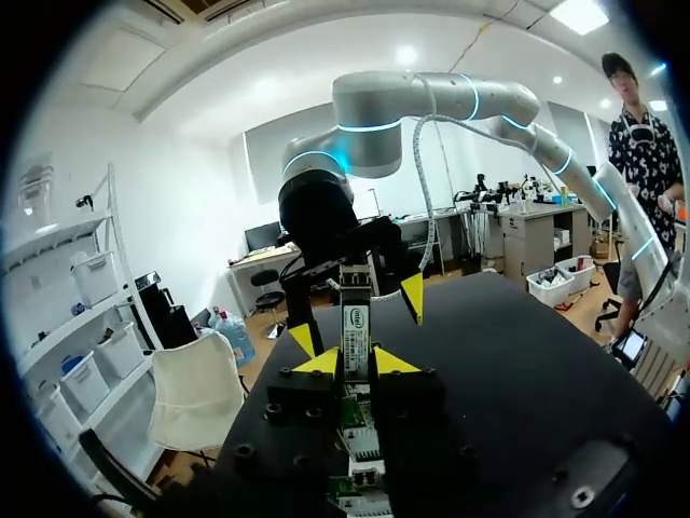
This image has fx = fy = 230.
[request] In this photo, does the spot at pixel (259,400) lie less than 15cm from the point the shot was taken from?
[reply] no
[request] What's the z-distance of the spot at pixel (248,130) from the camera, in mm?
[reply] 2728
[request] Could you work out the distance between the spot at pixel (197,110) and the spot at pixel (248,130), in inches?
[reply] 38.2
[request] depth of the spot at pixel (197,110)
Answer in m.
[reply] 1.834
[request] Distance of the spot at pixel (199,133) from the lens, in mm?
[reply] 2152
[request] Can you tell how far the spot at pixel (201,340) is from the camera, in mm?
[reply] 868
